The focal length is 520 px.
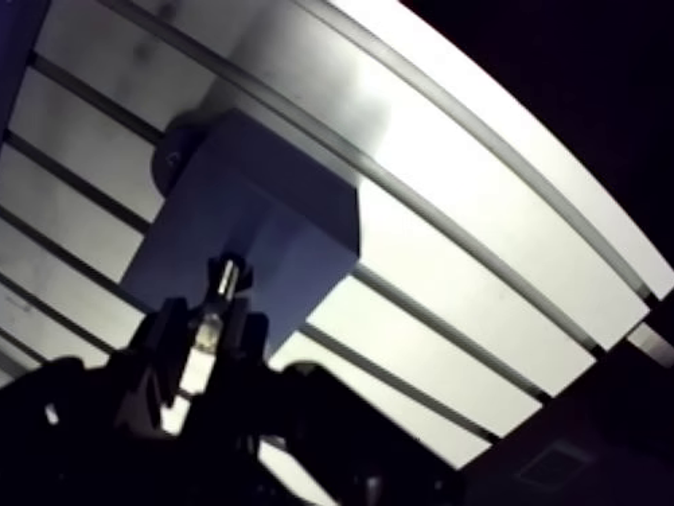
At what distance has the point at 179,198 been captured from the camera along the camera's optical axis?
18.8cm

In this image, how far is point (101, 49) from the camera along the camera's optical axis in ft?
0.735

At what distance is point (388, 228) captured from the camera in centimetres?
26.9

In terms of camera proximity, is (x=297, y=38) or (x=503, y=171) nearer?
(x=297, y=38)

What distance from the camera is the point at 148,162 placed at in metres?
0.255

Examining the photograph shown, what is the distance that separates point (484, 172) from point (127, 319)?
0.749ft

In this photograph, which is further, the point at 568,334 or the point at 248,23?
the point at 568,334

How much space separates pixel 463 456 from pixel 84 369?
12.20 inches

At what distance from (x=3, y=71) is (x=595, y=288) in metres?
0.357

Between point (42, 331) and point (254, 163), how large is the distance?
223mm

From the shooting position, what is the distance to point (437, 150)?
0.248 m

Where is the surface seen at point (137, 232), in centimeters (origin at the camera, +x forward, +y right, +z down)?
(27.4, -11.1, -1.2)

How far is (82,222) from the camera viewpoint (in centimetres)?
27.2

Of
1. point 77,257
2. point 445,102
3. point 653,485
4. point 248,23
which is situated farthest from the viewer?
point 653,485

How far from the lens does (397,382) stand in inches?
12.91

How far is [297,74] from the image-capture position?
23.2cm

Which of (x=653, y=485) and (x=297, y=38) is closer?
(x=297, y=38)

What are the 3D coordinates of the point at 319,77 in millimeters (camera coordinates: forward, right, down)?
(232, -7, -82)

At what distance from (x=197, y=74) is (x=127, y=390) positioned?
170 mm

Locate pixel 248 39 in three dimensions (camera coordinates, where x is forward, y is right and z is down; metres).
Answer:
(0.224, -0.040, -0.100)

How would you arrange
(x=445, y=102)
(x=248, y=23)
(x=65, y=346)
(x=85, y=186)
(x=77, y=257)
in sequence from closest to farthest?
(x=248, y=23) → (x=445, y=102) → (x=85, y=186) → (x=77, y=257) → (x=65, y=346)

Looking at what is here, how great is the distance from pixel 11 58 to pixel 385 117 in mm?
196

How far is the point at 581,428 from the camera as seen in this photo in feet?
5.618
